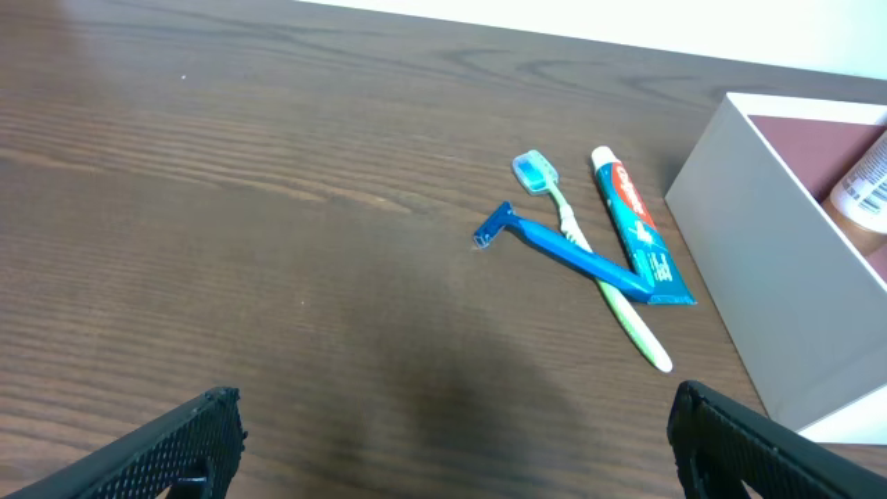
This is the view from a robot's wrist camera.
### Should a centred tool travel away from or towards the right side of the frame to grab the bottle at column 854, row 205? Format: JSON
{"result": "towards"}

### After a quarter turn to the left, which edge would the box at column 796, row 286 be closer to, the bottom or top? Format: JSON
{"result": "top"}

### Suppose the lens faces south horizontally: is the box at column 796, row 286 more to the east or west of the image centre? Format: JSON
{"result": "west"}

